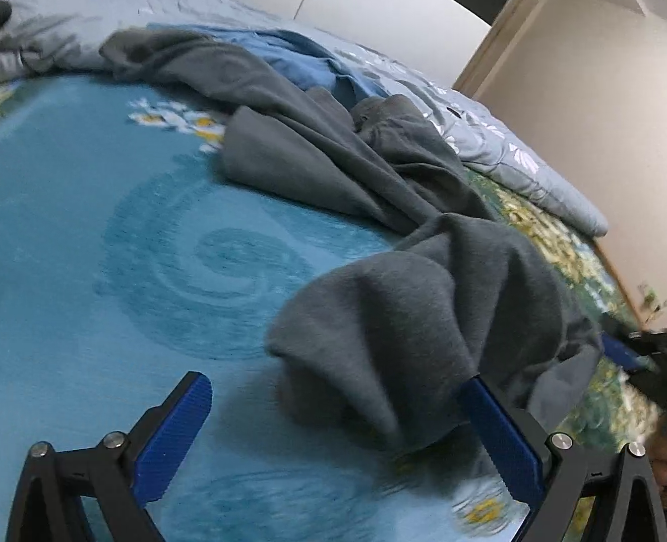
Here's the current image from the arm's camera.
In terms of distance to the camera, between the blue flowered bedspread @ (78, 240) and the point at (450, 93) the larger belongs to the point at (450, 93).
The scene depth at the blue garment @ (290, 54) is 41 cm.
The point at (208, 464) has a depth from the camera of 11 cm.
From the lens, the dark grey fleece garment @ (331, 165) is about 26 cm away.
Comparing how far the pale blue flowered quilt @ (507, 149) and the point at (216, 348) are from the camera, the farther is the pale blue flowered quilt @ (507, 149).
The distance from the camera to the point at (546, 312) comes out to 12 cm.
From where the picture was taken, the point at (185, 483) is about 10 cm away.
